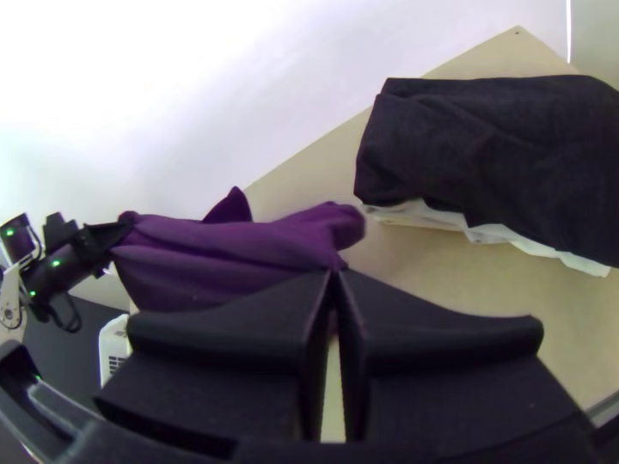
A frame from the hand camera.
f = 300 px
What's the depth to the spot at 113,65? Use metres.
That's 0.408 m.
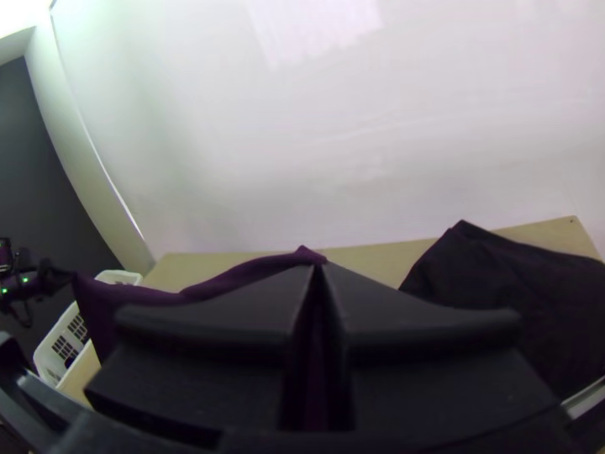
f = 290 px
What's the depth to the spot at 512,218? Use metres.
That's 0.596 m.
